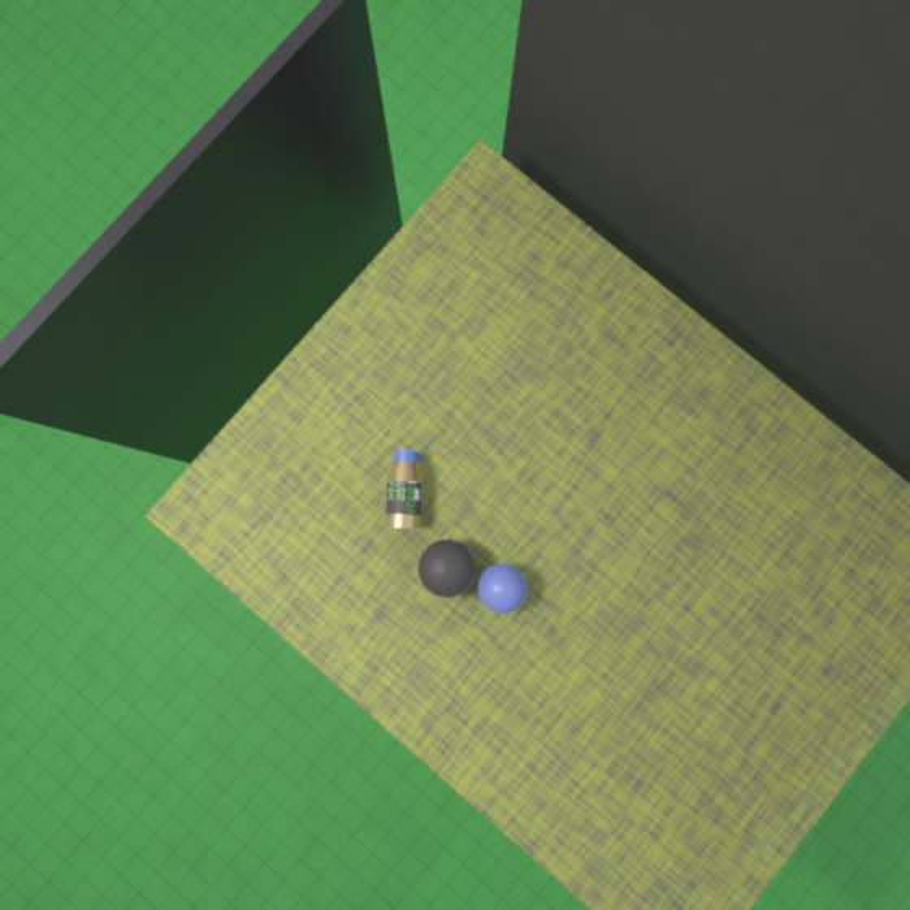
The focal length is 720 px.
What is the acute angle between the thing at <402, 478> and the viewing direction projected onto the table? Roughly 0°
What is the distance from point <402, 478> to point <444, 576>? Roughly 0.123 m
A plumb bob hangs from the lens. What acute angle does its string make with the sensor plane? Roughly 84°
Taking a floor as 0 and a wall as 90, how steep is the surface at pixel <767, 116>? Roughly 90°
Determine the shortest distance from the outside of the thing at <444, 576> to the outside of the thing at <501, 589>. Roughly 0.007 m
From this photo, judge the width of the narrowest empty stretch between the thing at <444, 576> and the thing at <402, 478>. Roughly 0.022 m
